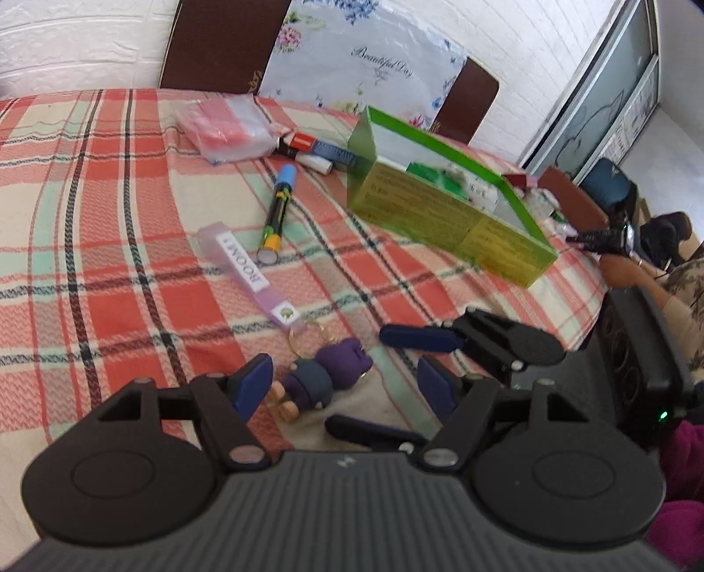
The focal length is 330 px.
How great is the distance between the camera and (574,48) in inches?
29.67

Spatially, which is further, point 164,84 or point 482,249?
point 164,84

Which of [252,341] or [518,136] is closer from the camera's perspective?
[252,341]

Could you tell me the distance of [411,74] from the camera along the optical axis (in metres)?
0.602

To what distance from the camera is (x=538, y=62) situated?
75.7 centimetres

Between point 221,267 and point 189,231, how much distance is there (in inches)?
1.62

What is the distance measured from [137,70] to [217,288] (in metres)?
0.438

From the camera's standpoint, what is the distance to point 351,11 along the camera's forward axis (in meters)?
0.429

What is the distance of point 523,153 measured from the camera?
45.98 inches

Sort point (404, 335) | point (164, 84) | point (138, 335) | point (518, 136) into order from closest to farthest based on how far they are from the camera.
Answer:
point (138, 335) < point (404, 335) < point (164, 84) < point (518, 136)

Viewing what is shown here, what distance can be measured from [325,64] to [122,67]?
1.164 ft

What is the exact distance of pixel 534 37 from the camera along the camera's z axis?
0.656 meters

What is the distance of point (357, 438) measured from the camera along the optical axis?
158 mm

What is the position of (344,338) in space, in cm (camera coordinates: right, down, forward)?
(0.1, 3.4, 20.3)

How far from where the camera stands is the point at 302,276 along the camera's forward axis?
0.239 metres

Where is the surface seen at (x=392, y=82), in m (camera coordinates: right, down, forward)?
(0.105, -0.427, 0.601)

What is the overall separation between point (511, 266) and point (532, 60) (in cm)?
87.9

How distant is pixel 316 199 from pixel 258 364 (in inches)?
8.88

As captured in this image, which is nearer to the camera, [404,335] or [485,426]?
[485,426]

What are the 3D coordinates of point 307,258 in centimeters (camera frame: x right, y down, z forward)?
(-2.7, -1.9, 25.3)

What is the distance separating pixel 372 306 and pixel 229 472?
0.662ft

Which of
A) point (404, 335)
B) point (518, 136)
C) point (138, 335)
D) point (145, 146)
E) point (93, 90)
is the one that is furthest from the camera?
point (518, 136)

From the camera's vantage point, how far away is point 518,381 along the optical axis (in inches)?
6.57
